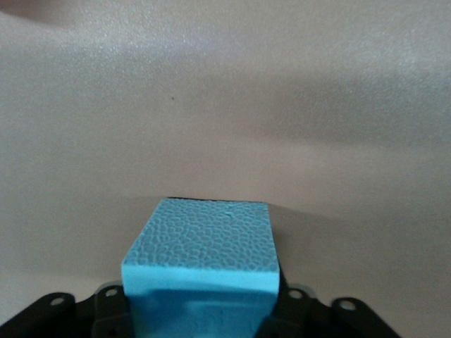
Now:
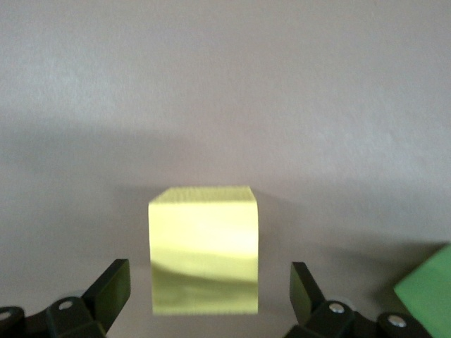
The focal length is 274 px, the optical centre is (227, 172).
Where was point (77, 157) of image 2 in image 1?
[433, 198]
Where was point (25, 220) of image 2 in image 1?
[344, 277]
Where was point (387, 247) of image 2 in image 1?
out of view
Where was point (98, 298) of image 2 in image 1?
on the gripper
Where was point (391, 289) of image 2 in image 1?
out of view
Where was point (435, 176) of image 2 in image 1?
out of view
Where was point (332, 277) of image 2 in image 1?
out of view
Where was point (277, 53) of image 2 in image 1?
out of view
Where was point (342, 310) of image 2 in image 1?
on the gripper
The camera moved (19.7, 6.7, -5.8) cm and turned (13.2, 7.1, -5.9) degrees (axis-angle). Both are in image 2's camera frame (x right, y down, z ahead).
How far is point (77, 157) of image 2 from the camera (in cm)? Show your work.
In image 1: (433, 198)
Lens distortion: small
Without the rotation = (433, 198) rotated by (-13.2, -7.1, 5.9) degrees = (387, 279)
Shift in x = 387 - 77 = 310 px
Pixels from centre = 387 - 227 = 160 px
Depth = (focal length · move right - pixels from centre · move ahead) / shift = (274 · 19.7 - 160 · (-5.8)) / 310 = (5397.8 - (-928)) / 310 = 6325.8 / 310 = 20.4 cm
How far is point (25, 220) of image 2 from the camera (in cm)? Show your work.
In image 1: (344, 277)
Lens distortion: small
Without the rotation = (344, 277) rotated by (-13.2, -7.1, 5.9) degrees = (302, 362)
Shift in x = 302 - 25 = 277 px
Pixels from centre = 302 - 227 = 75 px
Depth = (focal length · move right - pixels from centre · move ahead) / shift = (274 · 19.7 - 75 · (-5.8)) / 277 = (5397.8 - (-435)) / 277 = 5832.8 / 277 = 21.1 cm
